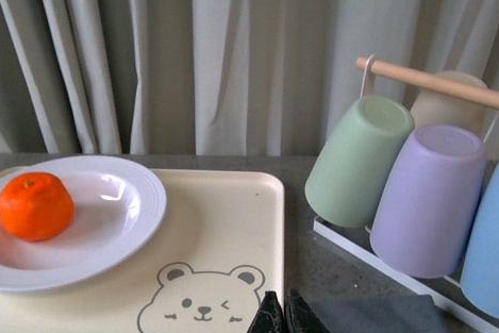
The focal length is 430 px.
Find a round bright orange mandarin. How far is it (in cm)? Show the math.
Pixel: (33, 205)
Endpoints: (1, 223), (66, 190)
Apparent size = sqrt((66 - 1)^2 + (223 - 190)^2) = 73 px
Actual size: about 7.1 cm
Distance from the camera = focal length * actual size / apparent size = 430 * 7.1 / 73 = 41.8 cm
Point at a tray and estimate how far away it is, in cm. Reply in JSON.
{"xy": [211, 261], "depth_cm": 43.0}
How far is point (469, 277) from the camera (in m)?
0.31
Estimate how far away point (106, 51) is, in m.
0.54
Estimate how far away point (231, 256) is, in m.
0.43
